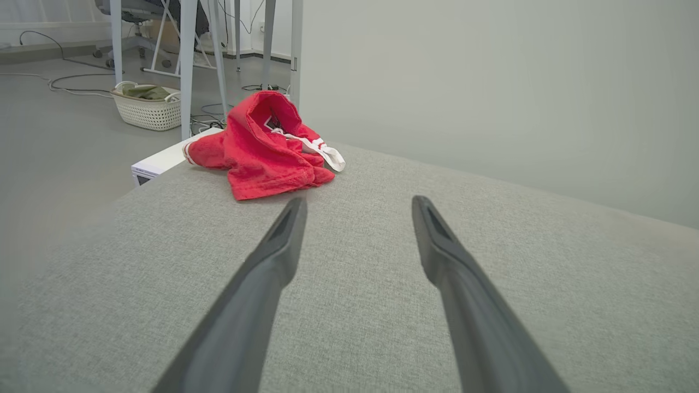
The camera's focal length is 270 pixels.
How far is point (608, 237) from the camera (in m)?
0.356
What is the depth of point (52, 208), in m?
0.739
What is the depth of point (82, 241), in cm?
25.5
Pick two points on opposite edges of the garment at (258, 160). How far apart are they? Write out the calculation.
Physical size ≈ 13.0 cm
Edges: (231, 187), (301, 121)
Apparent size = √((301 - 231)² + (187 - 121)²) = 96 px
